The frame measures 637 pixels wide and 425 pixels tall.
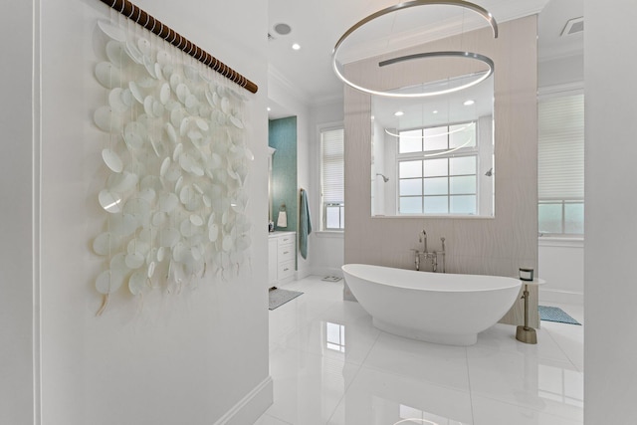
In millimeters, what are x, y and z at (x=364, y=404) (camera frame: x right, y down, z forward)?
(283, 1175, 1673)

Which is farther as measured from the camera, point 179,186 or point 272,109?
point 272,109

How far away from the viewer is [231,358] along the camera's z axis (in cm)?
141

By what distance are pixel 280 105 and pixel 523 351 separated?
13.6 feet

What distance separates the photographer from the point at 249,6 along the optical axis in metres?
1.54

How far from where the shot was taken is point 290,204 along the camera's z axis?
4.76m

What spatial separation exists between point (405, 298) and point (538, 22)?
3.32 metres

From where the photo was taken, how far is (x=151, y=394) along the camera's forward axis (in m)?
1.03

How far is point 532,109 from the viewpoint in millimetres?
2705

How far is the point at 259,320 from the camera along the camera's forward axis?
1.62 m

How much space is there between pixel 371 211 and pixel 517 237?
155 cm

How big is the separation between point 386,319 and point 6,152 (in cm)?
260

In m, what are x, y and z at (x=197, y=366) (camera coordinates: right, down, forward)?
(-0.54, 0.69, 1.22)

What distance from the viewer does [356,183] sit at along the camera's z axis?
142 inches

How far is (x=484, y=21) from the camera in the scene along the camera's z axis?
287 cm

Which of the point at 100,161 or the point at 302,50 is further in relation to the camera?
the point at 302,50

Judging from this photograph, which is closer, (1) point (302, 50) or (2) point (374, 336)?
(2) point (374, 336)

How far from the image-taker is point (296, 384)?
1.87 meters

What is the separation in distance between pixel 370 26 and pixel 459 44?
3.27 ft

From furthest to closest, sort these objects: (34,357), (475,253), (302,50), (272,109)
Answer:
(272,109) > (302,50) > (475,253) > (34,357)

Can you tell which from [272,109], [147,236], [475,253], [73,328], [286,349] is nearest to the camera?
[73,328]

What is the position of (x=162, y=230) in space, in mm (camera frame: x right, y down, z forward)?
(-598, 69, 1051)

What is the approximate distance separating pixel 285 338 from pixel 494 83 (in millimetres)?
3344
